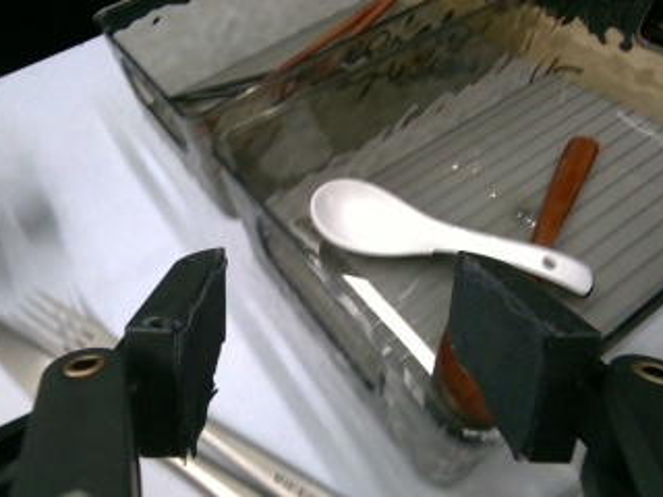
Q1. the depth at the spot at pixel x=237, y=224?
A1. 26.4 cm

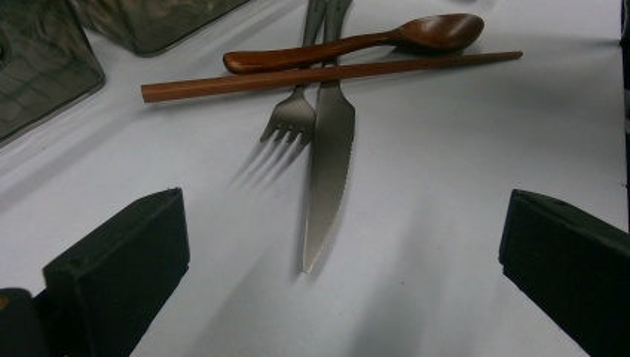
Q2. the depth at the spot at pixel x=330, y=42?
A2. 19.4 cm

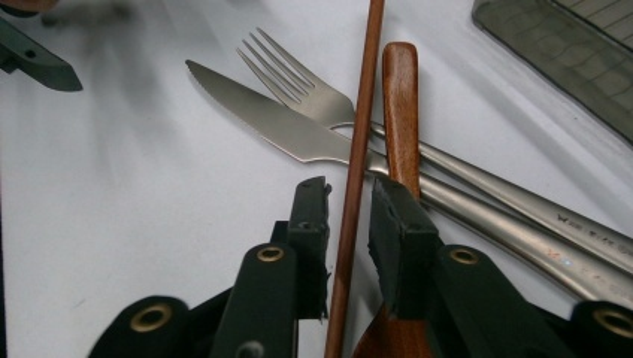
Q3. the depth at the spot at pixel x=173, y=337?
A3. 5.2 cm

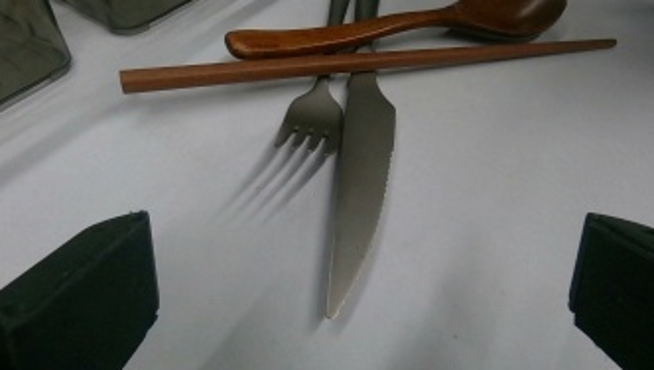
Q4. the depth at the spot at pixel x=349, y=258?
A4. 13.2 cm

